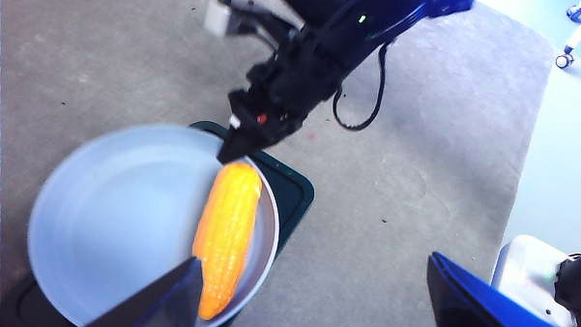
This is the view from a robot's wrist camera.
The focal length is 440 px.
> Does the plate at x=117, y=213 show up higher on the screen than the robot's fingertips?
yes
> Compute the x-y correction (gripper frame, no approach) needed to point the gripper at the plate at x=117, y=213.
0.186 m to the left / 0.118 m down
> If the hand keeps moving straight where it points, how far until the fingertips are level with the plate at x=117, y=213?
0.262 m
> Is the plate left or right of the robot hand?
left
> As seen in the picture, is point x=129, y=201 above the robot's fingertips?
yes
